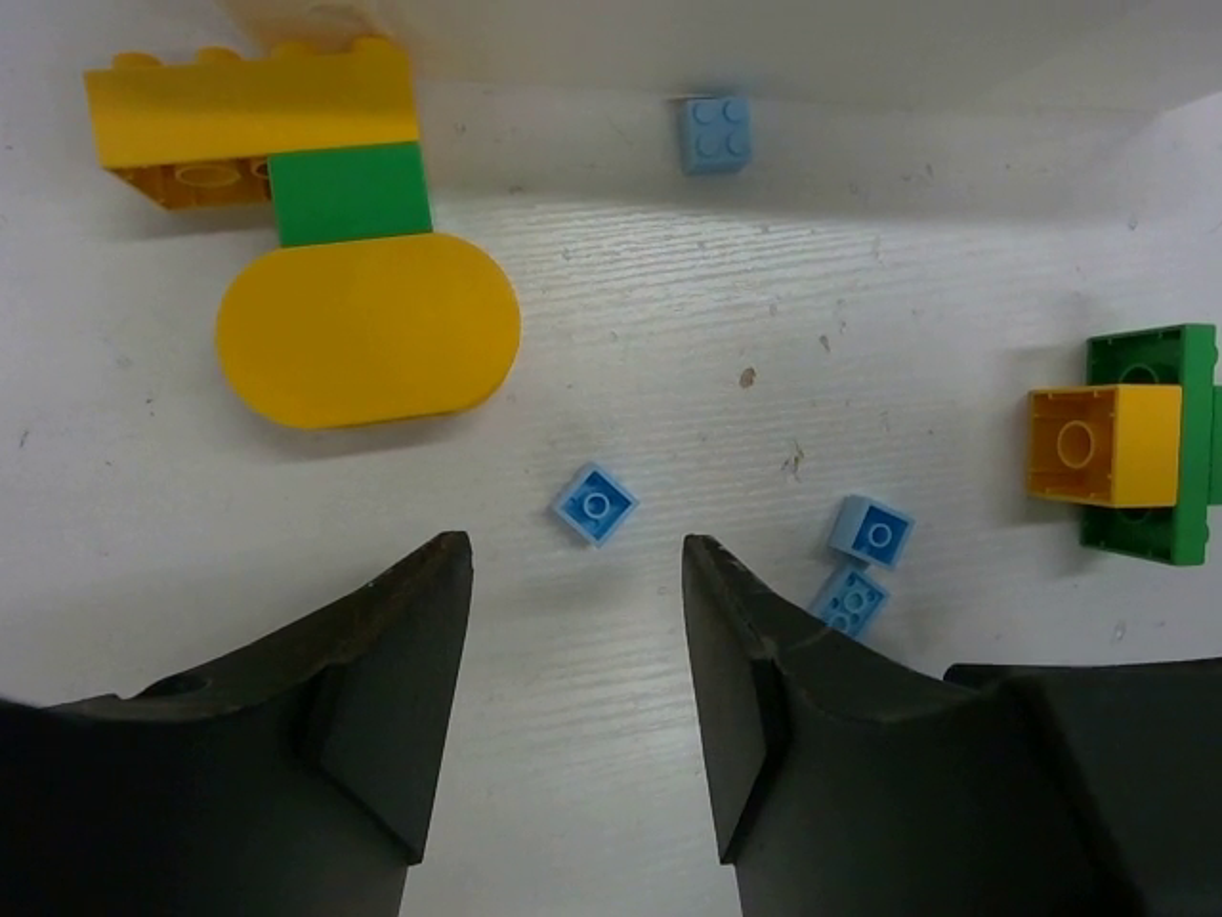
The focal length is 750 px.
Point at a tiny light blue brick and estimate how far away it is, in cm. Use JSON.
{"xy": [871, 533], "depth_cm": 20.0}
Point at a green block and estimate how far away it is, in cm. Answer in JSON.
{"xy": [350, 191], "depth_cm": 15.5}
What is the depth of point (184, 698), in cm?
6.9
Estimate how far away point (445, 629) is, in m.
0.13
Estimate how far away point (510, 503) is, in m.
0.20
